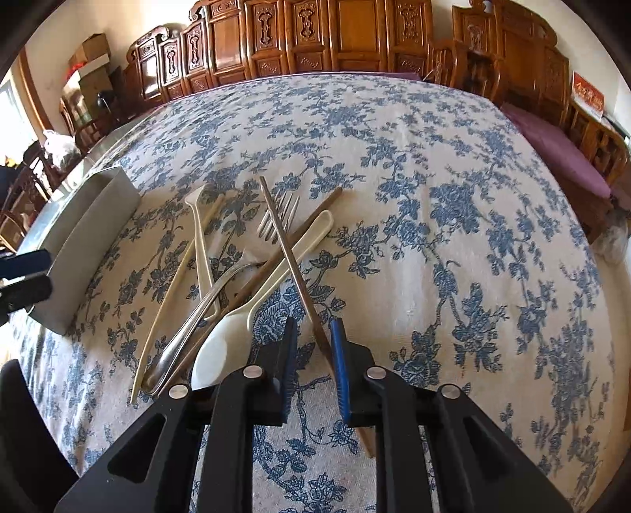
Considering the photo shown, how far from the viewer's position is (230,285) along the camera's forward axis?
0.526ft

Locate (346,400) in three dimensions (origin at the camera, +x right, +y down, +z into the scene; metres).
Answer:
(0.010, 0.041, 0.067)

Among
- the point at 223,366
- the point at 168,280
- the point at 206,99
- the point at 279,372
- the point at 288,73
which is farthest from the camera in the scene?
the point at 288,73

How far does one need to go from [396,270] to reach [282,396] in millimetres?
111

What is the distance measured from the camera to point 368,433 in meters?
0.10

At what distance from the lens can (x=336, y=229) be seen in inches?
6.95

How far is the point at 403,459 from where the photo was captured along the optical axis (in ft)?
0.13

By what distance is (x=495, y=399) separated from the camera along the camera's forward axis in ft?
0.32

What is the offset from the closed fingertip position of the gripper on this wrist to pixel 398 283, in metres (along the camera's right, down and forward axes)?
(0.052, -0.026, 0.017)

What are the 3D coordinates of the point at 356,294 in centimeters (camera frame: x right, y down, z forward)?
(2.6, 1.7, 14.6)

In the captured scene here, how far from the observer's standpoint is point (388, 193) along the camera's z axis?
0.19 m

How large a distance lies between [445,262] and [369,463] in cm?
13.4

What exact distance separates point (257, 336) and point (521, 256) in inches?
8.22

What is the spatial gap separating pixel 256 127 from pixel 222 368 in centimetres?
31.5

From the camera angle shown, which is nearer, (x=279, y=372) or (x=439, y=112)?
(x=279, y=372)

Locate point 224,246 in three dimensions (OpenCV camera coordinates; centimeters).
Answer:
(-6.9, -1.5, 17.9)

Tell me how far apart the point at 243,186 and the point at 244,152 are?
0.07m

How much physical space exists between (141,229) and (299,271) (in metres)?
0.19

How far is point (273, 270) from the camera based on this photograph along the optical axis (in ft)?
0.53

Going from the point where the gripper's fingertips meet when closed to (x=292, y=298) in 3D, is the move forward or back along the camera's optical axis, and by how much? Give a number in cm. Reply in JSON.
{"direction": "forward", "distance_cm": 2.0}

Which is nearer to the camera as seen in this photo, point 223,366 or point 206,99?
point 223,366

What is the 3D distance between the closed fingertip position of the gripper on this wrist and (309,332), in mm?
8

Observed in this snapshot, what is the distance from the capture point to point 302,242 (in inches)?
6.67

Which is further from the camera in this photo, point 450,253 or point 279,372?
point 450,253

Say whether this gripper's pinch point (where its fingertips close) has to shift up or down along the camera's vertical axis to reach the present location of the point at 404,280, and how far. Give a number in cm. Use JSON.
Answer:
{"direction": "up", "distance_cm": 2.8}

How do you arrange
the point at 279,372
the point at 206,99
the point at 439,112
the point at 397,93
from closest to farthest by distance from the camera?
the point at 279,372 < the point at 439,112 < the point at 397,93 < the point at 206,99

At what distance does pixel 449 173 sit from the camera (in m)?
0.20
